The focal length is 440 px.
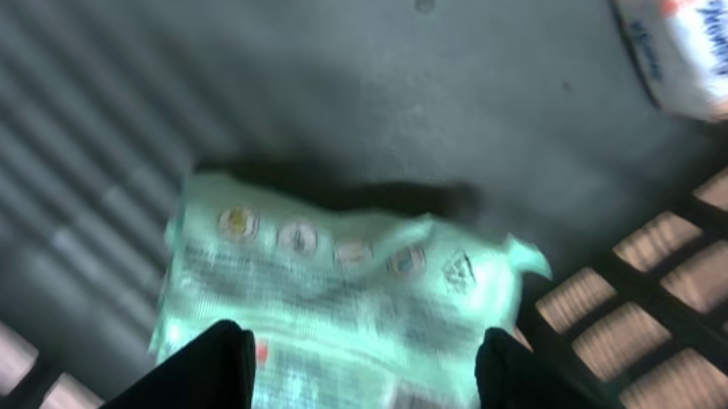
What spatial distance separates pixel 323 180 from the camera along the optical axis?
0.528ft

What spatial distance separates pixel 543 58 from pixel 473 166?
4.6 centimetres

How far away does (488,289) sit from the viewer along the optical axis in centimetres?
13.4

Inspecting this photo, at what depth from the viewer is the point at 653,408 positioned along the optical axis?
12.5 cm

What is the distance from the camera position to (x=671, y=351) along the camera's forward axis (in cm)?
13.1

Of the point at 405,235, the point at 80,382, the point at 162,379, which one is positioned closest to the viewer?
the point at 162,379

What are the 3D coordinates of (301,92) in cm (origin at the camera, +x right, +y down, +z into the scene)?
(-2.1, -3.9, 15.1)

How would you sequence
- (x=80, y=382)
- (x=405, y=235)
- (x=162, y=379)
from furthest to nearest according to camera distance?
(x=80, y=382) → (x=405, y=235) → (x=162, y=379)

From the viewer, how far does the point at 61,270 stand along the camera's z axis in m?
0.16

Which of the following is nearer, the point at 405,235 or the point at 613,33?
the point at 405,235

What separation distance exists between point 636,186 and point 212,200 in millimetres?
161

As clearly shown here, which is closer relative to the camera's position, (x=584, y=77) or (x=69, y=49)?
(x=69, y=49)

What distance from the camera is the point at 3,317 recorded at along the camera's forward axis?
14.7 cm

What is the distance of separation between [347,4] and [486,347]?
0.374 feet

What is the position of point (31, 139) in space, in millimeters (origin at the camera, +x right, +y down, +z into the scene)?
(-110, -22, 143)

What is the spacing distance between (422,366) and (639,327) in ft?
0.23

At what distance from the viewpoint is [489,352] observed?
91 mm

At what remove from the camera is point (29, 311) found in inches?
6.03

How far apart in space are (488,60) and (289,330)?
0.378ft

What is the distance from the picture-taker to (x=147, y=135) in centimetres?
14.8

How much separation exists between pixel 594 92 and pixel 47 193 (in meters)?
0.20

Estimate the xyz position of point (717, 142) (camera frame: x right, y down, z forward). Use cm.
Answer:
(13.8, -2.4, 16.9)

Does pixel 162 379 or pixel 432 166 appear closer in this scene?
pixel 162 379
